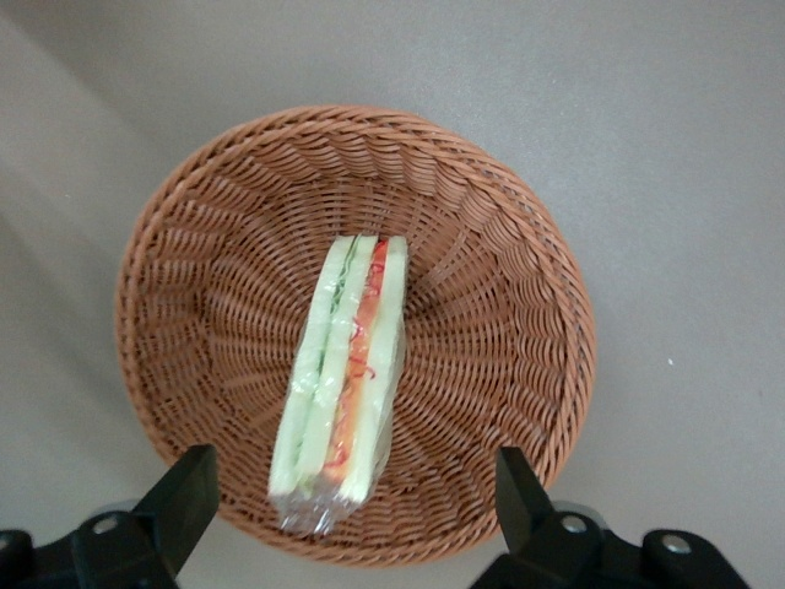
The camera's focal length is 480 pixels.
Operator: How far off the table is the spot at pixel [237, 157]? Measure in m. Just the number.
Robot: 0.049
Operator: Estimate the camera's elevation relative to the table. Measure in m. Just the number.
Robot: 0.312
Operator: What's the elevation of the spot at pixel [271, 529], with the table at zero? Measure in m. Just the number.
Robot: 0.050
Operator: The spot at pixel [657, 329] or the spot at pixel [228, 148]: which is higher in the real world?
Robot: spot at pixel [228, 148]
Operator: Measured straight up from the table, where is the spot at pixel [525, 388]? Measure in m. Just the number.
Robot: 0.023
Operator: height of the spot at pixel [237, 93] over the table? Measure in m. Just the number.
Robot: 0.000
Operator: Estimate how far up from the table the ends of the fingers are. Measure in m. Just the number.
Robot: 0.170
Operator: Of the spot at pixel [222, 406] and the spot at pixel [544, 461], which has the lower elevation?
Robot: spot at pixel [222, 406]
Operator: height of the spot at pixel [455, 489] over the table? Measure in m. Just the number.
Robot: 0.032
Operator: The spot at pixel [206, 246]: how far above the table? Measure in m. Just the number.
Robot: 0.020
